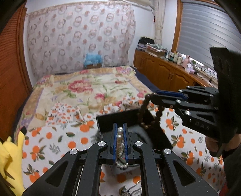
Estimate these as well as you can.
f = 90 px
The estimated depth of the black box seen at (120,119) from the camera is 22 cm.
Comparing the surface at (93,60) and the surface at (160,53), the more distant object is the surface at (93,60).
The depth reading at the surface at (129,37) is 164 cm.
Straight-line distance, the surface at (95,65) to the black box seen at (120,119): 167 cm.
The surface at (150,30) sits 166 cm from the camera.
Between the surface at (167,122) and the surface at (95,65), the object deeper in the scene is the surface at (95,65).
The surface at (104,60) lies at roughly 182 cm from the camera.
